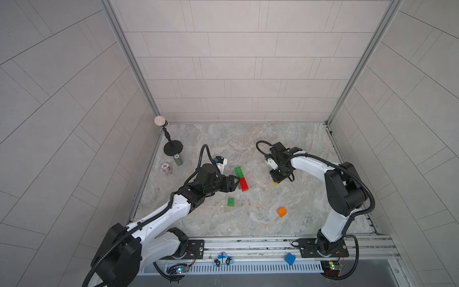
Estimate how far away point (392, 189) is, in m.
0.75
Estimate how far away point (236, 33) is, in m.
0.82
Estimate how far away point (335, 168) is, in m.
0.52
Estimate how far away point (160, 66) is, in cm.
93.6
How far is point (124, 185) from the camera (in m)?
0.86
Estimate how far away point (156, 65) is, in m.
0.94
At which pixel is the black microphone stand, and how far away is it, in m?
(173, 148), 1.048 m
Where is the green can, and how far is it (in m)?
(177, 158), 0.952 m
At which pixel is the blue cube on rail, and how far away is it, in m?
(290, 258), 0.695 m
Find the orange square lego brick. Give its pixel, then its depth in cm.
(282, 212), 82.3 cm
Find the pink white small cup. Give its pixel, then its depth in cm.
(168, 170), 92.0 cm
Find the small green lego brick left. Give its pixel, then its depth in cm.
(230, 202), 84.8 cm
